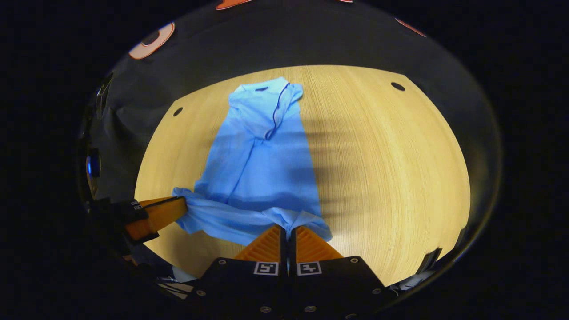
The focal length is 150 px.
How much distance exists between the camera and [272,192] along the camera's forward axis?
22.0cm

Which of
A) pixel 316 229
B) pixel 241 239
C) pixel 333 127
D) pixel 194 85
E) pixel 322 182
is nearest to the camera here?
pixel 316 229

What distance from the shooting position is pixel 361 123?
0.835 ft

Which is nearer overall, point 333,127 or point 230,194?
point 230,194

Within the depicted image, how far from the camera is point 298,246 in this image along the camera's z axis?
9.7cm

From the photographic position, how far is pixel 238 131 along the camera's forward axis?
0.289 meters

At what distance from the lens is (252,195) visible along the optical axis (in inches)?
8.73

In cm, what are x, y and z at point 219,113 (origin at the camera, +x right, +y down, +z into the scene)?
(-18.8, -16.3, 35.0)

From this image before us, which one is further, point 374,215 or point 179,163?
point 179,163

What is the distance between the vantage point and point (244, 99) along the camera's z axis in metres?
0.317

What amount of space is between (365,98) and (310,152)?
0.232 meters

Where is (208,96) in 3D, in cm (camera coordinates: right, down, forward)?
(-28.8, -28.5, 42.1)

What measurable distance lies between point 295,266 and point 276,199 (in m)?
0.148

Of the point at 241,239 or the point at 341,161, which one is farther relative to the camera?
the point at 341,161

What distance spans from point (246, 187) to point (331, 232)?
16.1 centimetres

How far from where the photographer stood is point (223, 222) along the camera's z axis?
174 mm

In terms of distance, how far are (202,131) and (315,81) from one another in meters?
0.364

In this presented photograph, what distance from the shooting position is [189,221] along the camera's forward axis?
181 millimetres

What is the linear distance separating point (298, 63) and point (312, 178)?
0.481 metres

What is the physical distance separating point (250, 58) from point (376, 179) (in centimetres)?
55.0

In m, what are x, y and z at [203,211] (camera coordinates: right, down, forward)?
(-0.124, 0.083, 0.179)

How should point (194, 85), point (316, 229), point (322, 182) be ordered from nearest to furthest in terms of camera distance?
point (316, 229)
point (322, 182)
point (194, 85)

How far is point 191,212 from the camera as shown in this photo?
18.5 centimetres
